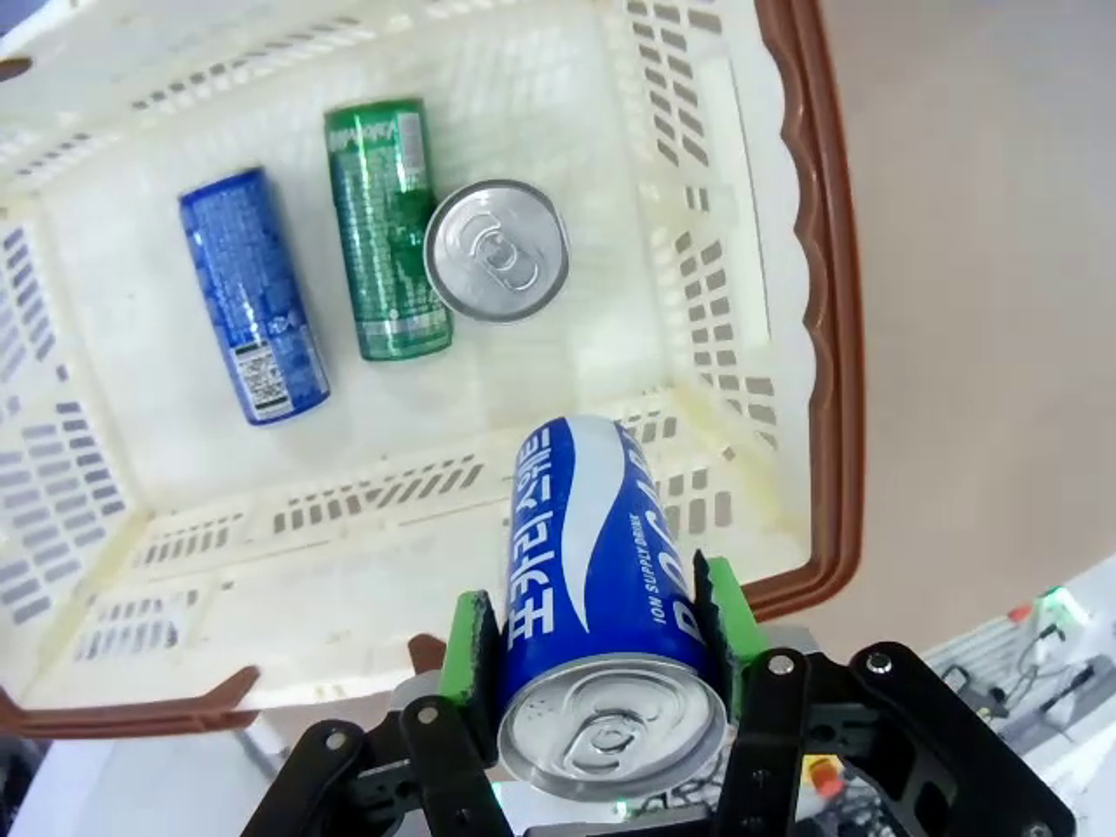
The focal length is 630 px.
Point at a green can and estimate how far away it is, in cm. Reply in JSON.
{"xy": [387, 225], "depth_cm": 27.8}
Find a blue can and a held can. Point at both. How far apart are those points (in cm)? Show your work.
Blue can: at (255, 295), depth ~ 28.0 cm
Held can: at (593, 574), depth ~ 13.2 cm
Offset across the image ~ 19.1 cm
Depth offset = 28.0 - 13.2 = 14.8 cm
Total distance = sqrt(offset across the image**2 + depth offset**2) = sqrt(19.1**2 + 14.8**2) = 24.2 cm
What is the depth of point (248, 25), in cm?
18.4
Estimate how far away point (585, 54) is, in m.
0.292
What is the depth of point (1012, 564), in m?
0.500
